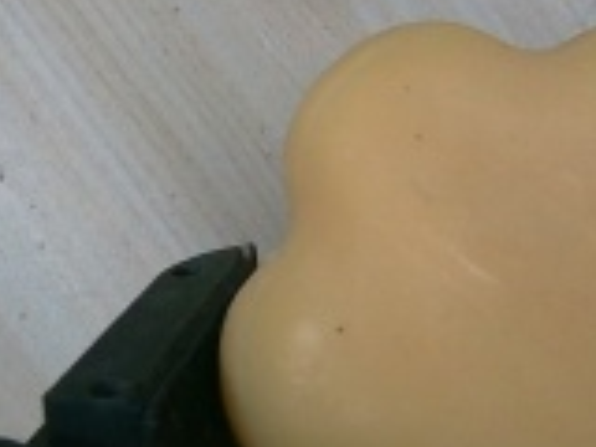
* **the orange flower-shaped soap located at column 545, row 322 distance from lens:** 0.07 m
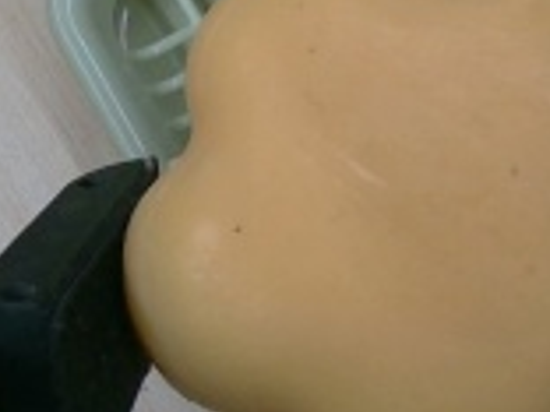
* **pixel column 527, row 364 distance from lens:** 0.07 m
